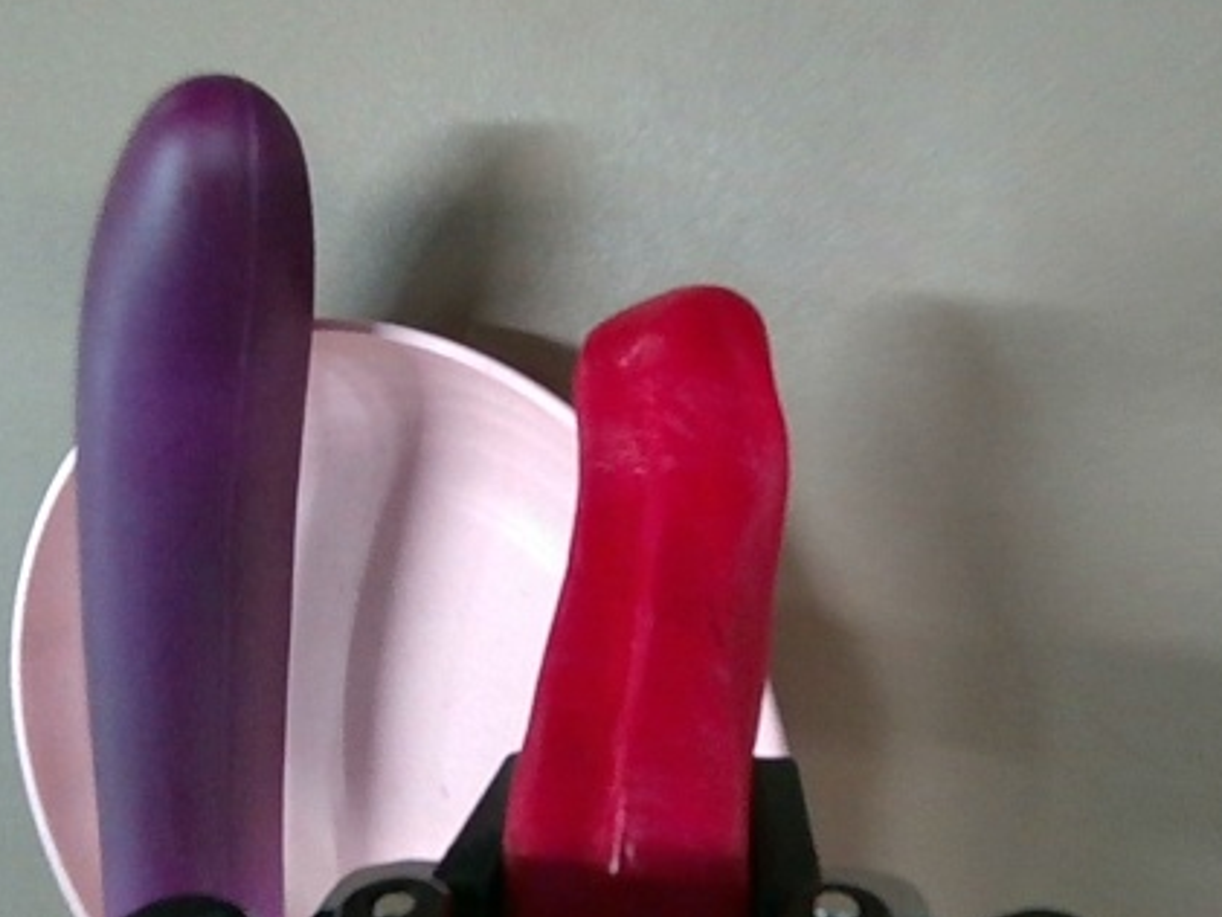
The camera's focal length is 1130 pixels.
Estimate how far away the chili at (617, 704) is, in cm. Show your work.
Actual size: about 2.6 cm
Endpoints: (536, 698), (759, 717)
Size in the image = sqrt((759 - 536)^2 + (717 - 698)^2) = 224 px
Depth = focal length * actual size / size in the image = 1130 * 2.6 / 224 = 13.1 cm
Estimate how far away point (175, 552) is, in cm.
20.5
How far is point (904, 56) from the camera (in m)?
0.212
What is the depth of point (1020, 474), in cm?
21.6
